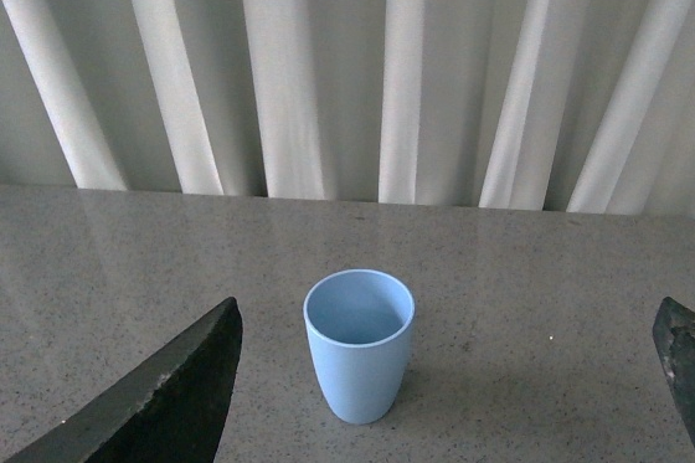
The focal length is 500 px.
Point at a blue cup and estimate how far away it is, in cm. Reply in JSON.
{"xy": [356, 309], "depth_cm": 40.0}
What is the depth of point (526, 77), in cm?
54.1
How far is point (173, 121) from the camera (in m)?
0.62
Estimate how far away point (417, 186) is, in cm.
65.9
